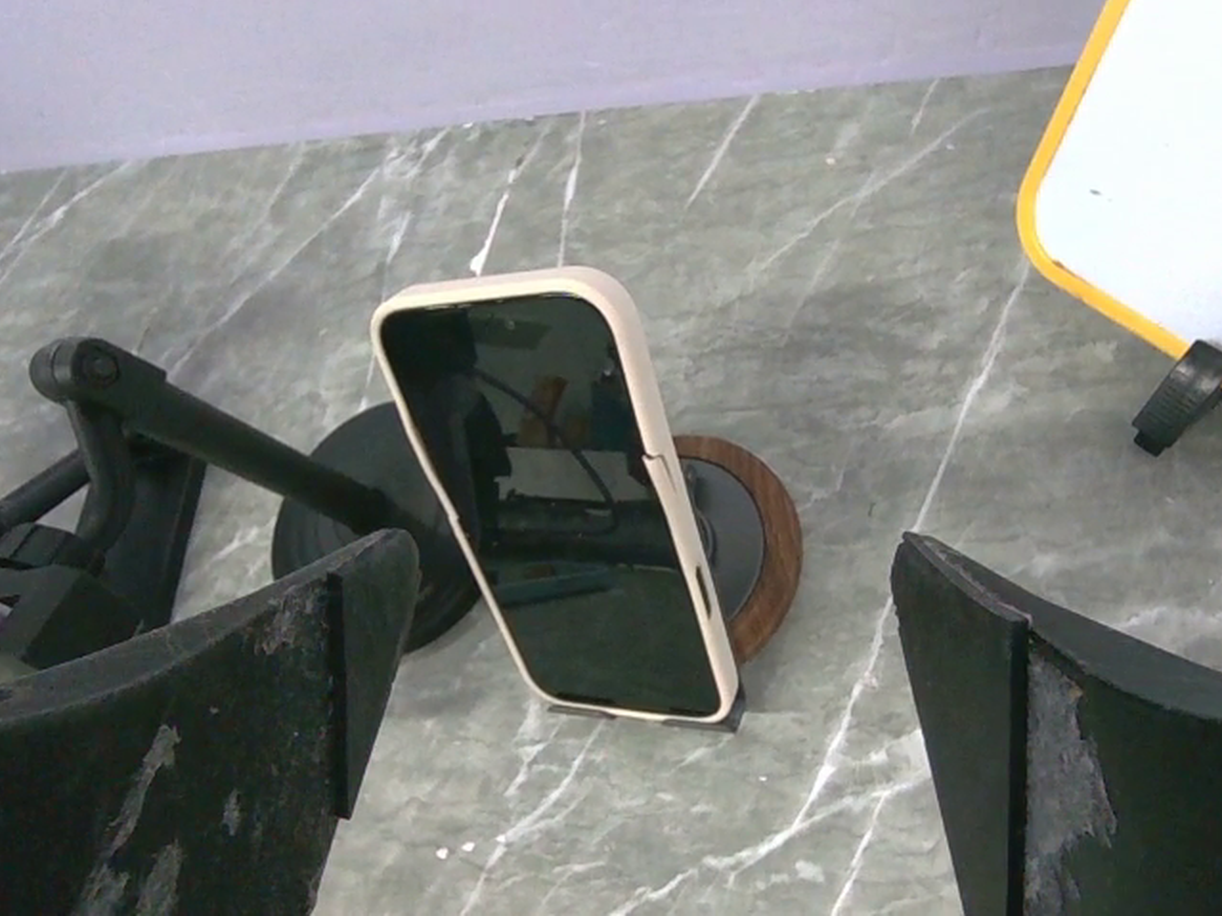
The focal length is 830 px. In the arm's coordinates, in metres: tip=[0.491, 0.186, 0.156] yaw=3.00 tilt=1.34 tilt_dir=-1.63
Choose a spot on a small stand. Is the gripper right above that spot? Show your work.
Small stand: at (1190, 394)
Going straight down, the gripper lands at: (811, 695)
Gap right in the image ≈ 0.123 m
Gap up in the image ≈ 0.073 m
Image right, in the arm's axes = (cos(yaw), sin(yaw)) = (cos(3.00), sin(3.00)) = (-0.990, 0.141)
Image up, in the arm's axes = (-sin(yaw), cos(yaw)) = (-0.141, -0.990)
Move = gap right × image right + gap up × image up = 0.123 × (-0.990, 0.141) + 0.073 × (-0.141, -0.990) = (-0.132, -0.055) m
New position = tip + move = (0.491, 0.186) + (-0.132, -0.055) = (0.359, 0.131) m
Distance to move = √((-0.132)² + (-0.055)²) = 0.143 m
Lined up (within 0.02 m)? 0.143 ≥ 0.02, so no
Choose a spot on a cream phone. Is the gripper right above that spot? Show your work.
Cream phone: at (515, 360)
Going straight down, the gripper lands at: (811, 695)
Gap right in the image ≈ -0.047 m
Gap up in the image ≈ 0.064 m
Image right, in the arm's axes = (cos(yaw), sin(yaw)) = (cos(3.00), sin(3.00)) = (-0.990, 0.141)
Image up, in the arm's axes = (-sin(yaw), cos(yaw)) = (-0.141, -0.990)
Move = gap right × image right + gap up × image up = -0.047 × (-0.990, 0.141) + 0.064 × (-0.141, -0.990) = (0.038, -0.070) m
New position = tip + move = (0.491, 0.186) + (0.038, -0.070) = (0.529, 0.116) m
Distance to move = √(0.038² + (-0.070)²) = 0.080 m
Lined up (within 0.02 m)? 0.080 ≥ 0.02, so no
